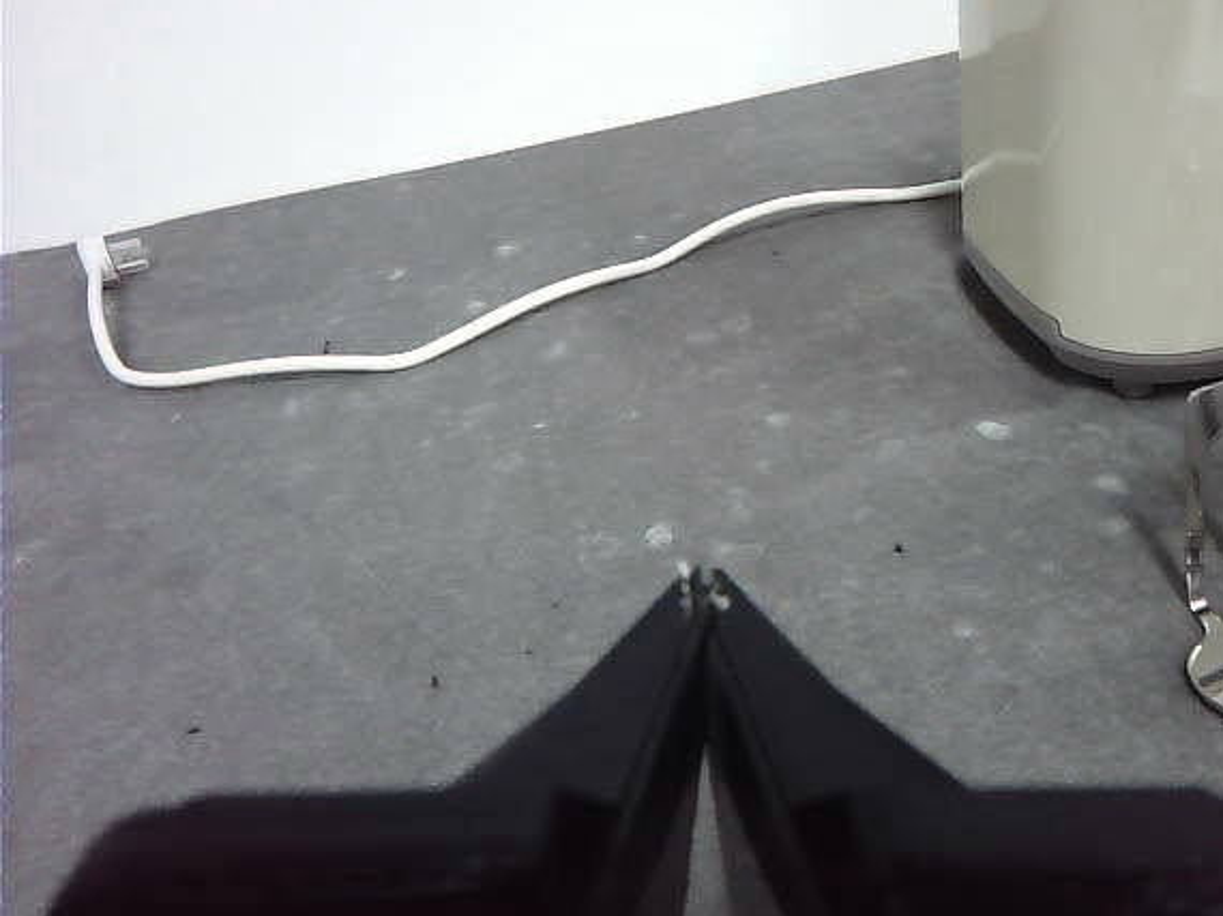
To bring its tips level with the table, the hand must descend twelve centimetres.
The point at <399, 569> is zero centimetres above the table.
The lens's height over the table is twenty-one centimetres.
